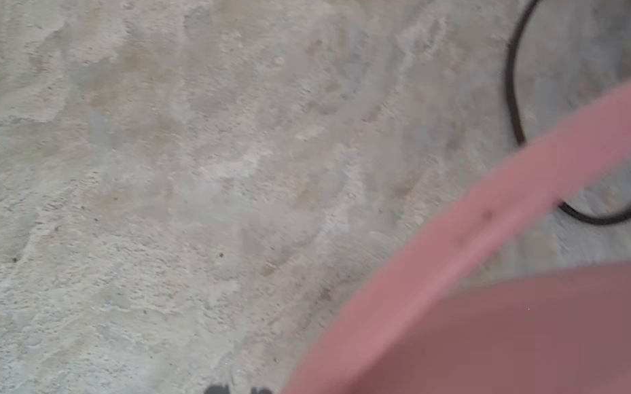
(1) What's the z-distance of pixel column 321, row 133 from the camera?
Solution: About 270mm
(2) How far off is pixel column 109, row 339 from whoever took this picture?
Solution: About 233mm
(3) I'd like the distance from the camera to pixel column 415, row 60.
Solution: About 289mm
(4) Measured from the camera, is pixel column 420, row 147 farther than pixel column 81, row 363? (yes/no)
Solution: Yes
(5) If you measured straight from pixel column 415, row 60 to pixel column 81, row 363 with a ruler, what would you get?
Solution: About 249mm
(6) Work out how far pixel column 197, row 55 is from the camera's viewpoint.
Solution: About 254mm
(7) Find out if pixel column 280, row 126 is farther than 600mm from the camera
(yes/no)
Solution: No
